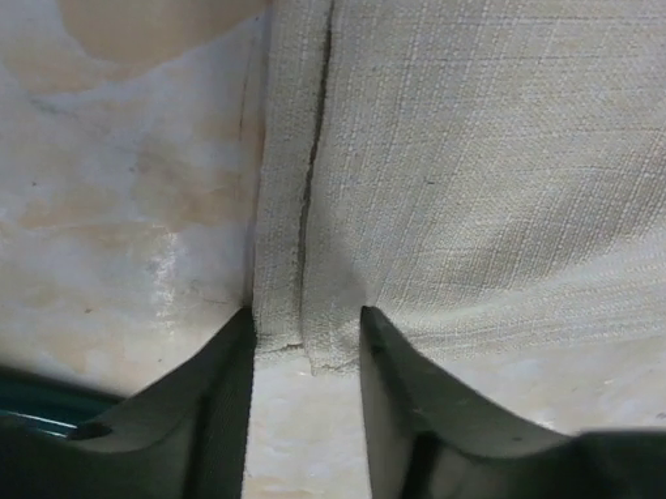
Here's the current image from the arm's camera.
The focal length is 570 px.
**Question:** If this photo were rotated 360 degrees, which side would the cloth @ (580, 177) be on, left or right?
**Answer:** right

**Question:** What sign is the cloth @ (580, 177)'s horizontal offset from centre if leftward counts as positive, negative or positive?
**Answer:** negative

